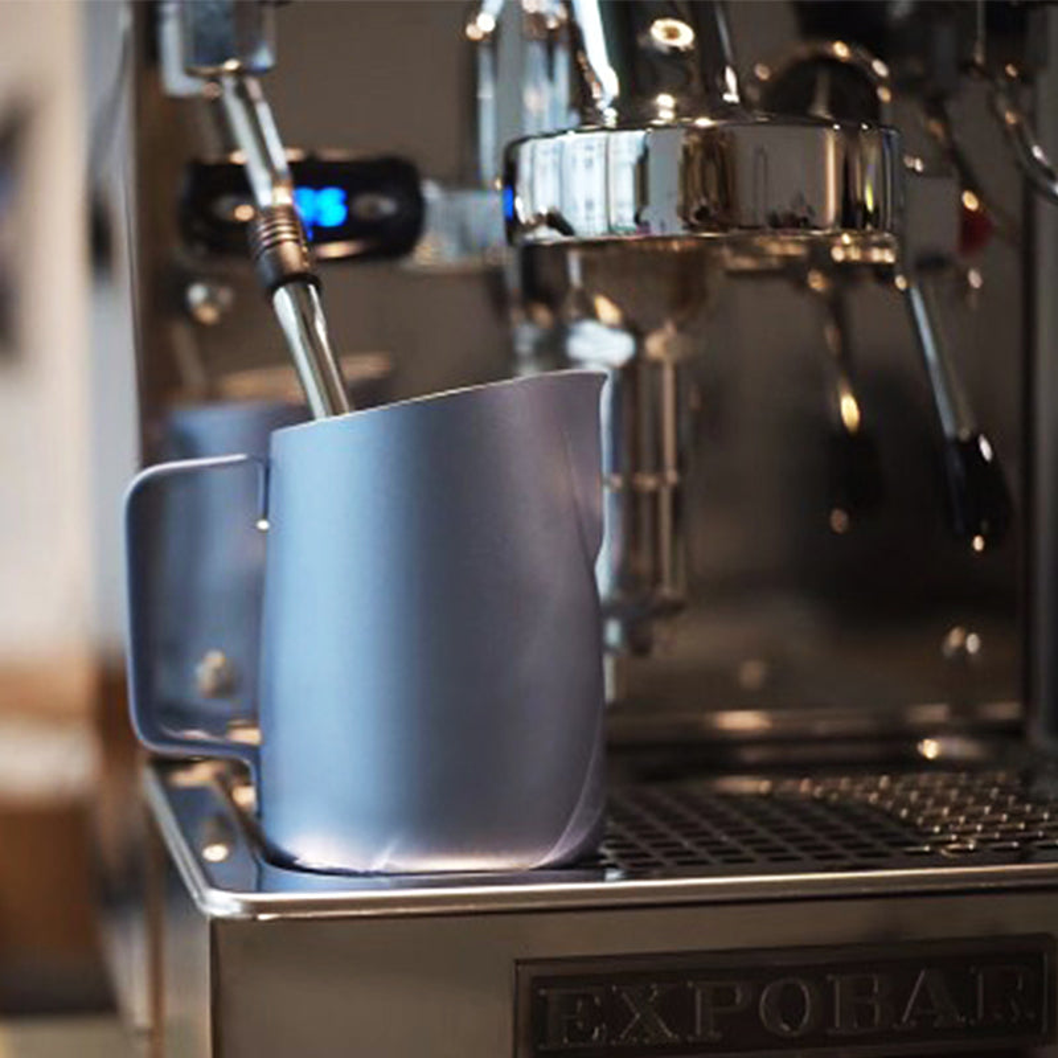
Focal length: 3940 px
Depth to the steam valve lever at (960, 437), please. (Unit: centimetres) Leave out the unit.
98.2
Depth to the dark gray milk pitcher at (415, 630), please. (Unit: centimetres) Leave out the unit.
88.0
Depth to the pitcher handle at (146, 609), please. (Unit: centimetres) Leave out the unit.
92.2
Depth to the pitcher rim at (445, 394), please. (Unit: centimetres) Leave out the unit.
87.5
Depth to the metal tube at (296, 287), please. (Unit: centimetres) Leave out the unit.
91.4
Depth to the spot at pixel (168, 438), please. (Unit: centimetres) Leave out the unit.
104.1
